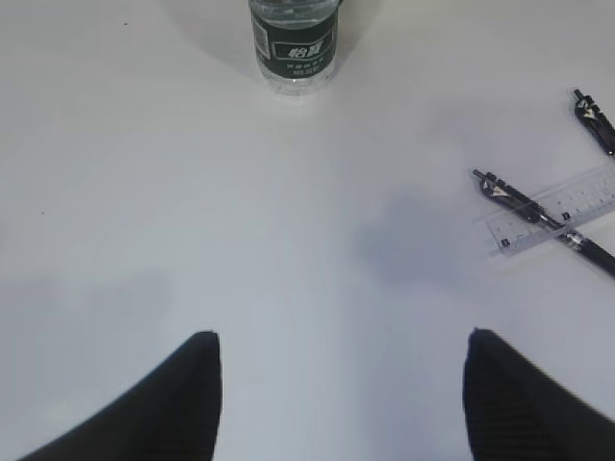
Question: How far away does the ruler sit from the point where this was shot?
A. 59.7 cm
B. 24.7 cm
C. 38.4 cm
Answer: C. 38.4 cm

Question: From the wrist cam's point of view, where is the bottle relative to the gripper's aim, horizontally and vertically?
A. left by 2.8 cm / down by 7.5 cm
B. left by 2.8 cm / up by 7.5 cm
C. right by 2.8 cm / down by 7.5 cm
D. right by 2.8 cm / up by 7.5 cm
Answer: B. left by 2.8 cm / up by 7.5 cm

Question: The ruler sits on which side of the fingers, left or right?
A. left
B. right
Answer: B. right

